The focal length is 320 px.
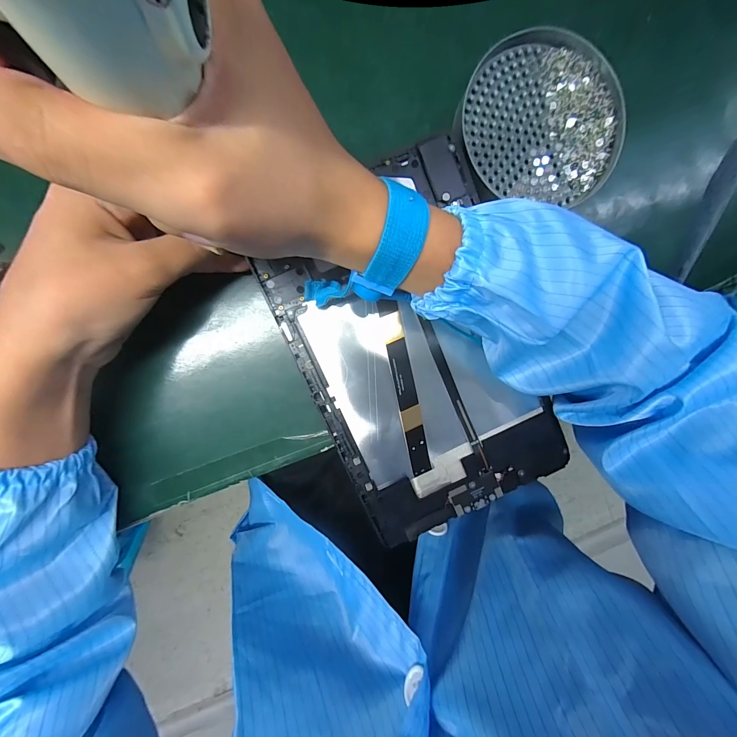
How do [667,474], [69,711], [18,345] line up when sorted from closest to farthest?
[18,345]
[667,474]
[69,711]

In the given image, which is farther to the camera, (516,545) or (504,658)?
(516,545)

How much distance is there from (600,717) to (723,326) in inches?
7.98

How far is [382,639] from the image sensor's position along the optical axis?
0.709ft

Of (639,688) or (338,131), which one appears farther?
(338,131)

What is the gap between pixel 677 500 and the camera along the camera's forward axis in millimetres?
158

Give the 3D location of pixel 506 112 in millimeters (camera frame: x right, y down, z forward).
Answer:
(95, -177, 221)

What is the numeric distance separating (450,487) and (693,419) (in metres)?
0.141

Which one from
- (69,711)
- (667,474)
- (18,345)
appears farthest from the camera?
(69,711)

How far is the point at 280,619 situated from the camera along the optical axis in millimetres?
251

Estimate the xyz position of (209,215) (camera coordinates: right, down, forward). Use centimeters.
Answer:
(-4.3, -4.1, 8.6)

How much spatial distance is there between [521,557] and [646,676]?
75 mm

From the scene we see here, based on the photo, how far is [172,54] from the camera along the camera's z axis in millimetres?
66

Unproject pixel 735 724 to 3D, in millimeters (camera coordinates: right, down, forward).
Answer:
(140, 135, 121)

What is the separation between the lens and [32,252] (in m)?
0.148

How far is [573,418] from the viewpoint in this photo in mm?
210

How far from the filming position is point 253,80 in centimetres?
8.6

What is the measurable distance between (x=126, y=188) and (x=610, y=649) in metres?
0.272

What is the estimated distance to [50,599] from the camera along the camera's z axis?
7.26 inches

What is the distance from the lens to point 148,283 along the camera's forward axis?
164mm

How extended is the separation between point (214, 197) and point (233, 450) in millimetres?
197

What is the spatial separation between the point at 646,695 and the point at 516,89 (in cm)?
34.7

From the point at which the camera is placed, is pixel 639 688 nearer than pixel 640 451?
Yes
